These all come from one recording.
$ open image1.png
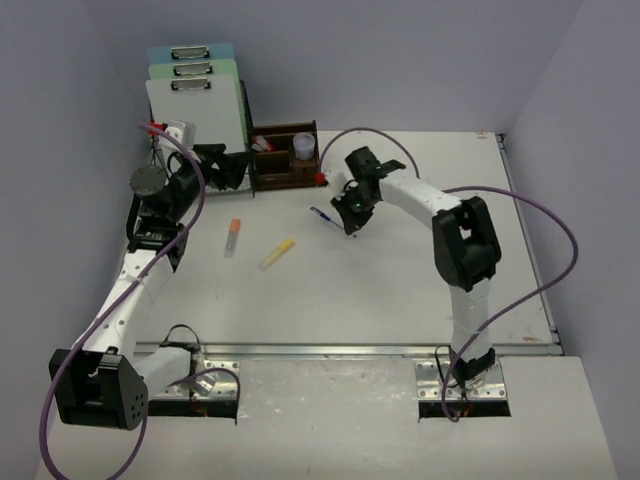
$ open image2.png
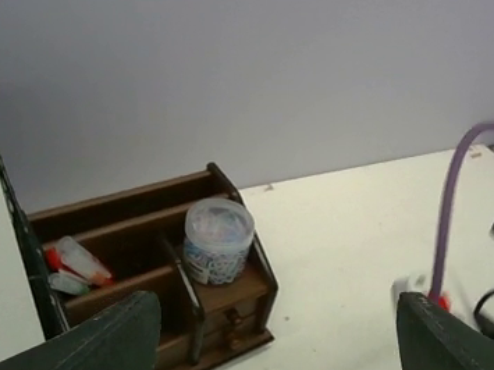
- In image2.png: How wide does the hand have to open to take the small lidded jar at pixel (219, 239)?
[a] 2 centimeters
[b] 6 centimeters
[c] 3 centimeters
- [b] 6 centimeters
